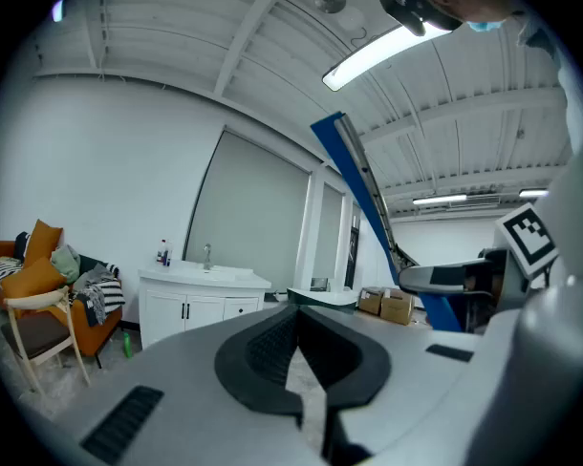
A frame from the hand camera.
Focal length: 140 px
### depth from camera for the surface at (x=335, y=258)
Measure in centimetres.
Maybe 305.2 centimetres.

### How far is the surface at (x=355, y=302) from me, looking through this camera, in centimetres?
Approximately 199.6 centimetres.

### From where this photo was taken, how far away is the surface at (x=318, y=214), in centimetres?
Looks like 248.7 centimetres.

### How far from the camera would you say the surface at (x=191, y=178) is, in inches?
Close to 53.7 inches.

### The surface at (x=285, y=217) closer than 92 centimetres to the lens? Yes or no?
No.

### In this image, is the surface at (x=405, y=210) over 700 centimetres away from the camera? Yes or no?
No.

